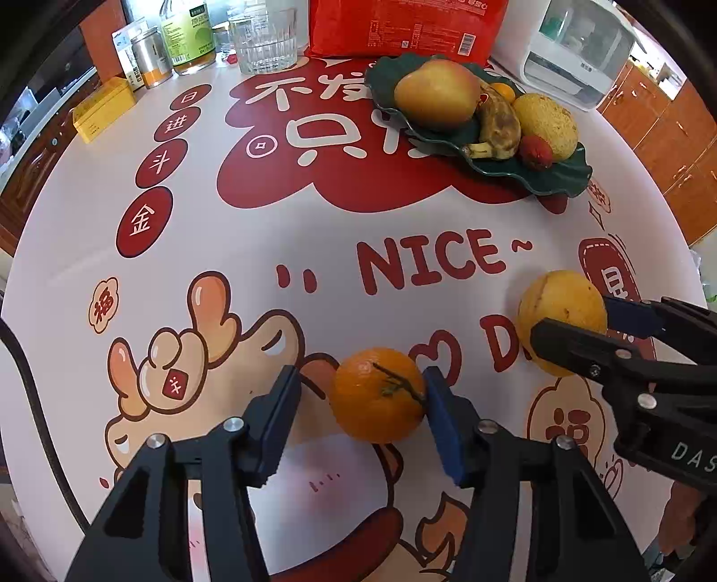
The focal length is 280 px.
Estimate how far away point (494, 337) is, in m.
0.14
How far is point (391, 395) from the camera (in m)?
0.10
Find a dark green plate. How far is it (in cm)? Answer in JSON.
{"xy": [568, 176], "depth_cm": 17.5}
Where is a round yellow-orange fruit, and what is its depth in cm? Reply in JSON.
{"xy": [377, 396], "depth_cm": 9.4}
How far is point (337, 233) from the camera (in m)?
0.15
